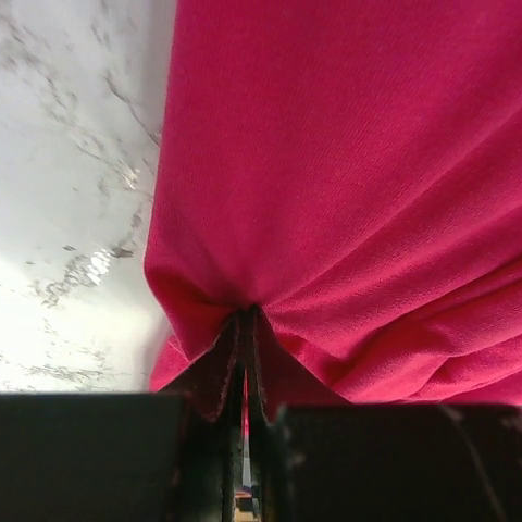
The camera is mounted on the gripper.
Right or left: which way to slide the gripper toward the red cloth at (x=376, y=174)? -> Right.
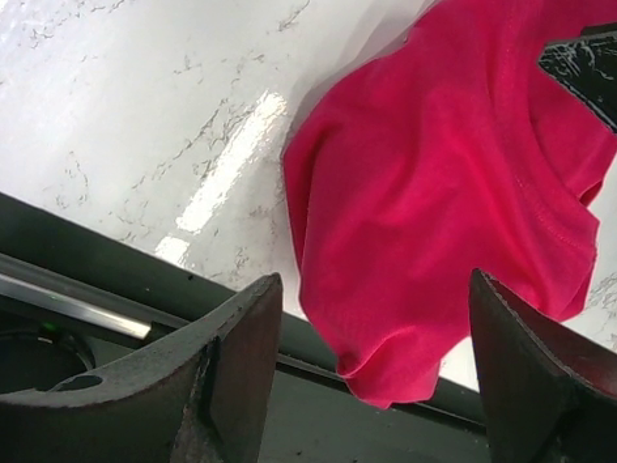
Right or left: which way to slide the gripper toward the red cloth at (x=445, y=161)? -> Right.
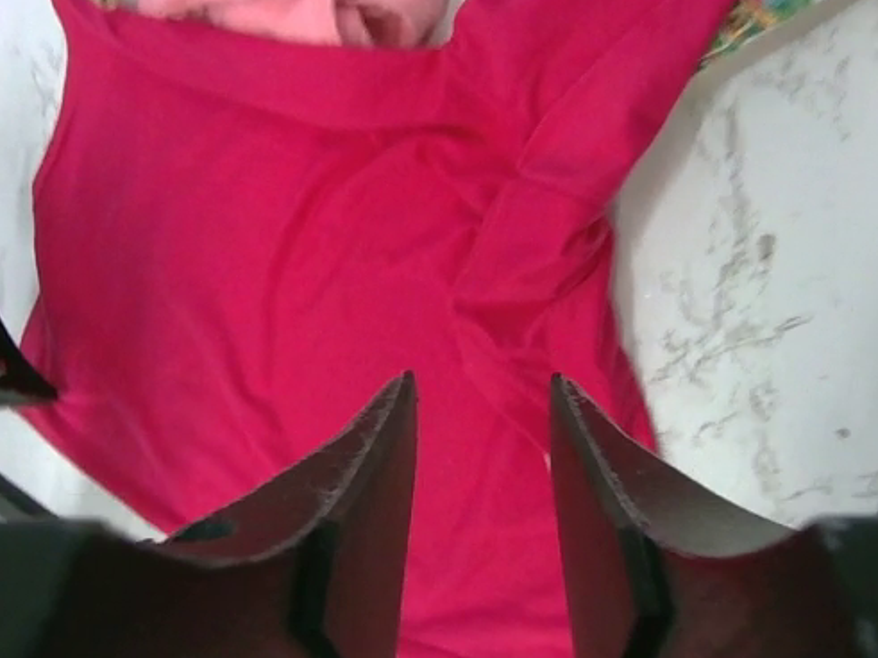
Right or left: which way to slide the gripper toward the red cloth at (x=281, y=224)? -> Left.
